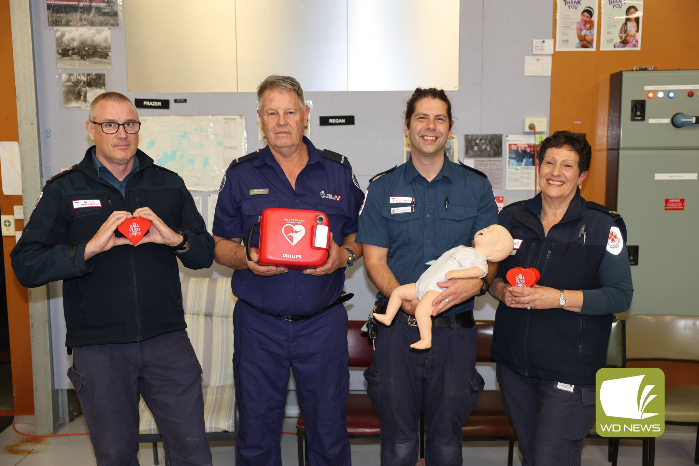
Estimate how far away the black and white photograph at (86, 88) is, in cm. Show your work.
Edge pixels: (62, 90), (105, 90)
Real size ≈ 32.9 cm
Apparent size = 105 − 62 = 43 px
Focal length ≈ 450 px
Depth = focal length × real size / apparent size = 450 × 32.9 / 43 = 344.3 cm
